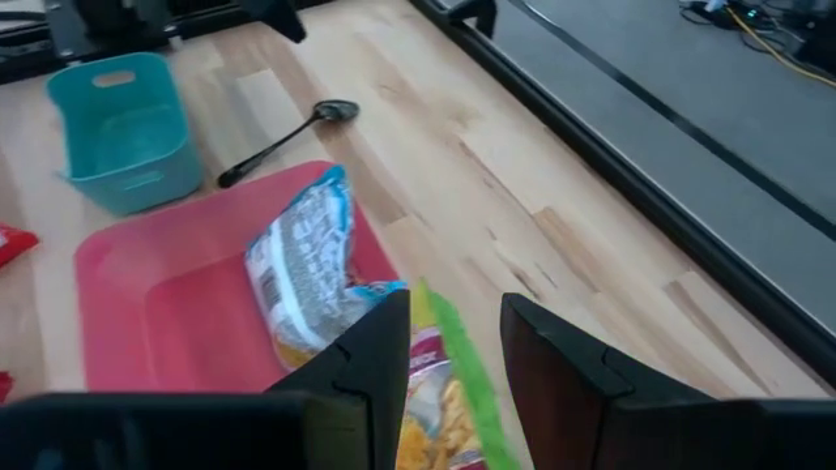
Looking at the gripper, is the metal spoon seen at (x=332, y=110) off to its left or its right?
left
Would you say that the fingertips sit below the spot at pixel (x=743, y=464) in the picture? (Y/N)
N
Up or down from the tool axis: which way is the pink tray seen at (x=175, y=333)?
down
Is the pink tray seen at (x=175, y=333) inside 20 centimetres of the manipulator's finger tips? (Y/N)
N
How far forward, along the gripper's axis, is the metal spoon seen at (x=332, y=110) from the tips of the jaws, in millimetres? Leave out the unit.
379
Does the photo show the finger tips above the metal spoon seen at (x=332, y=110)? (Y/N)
N
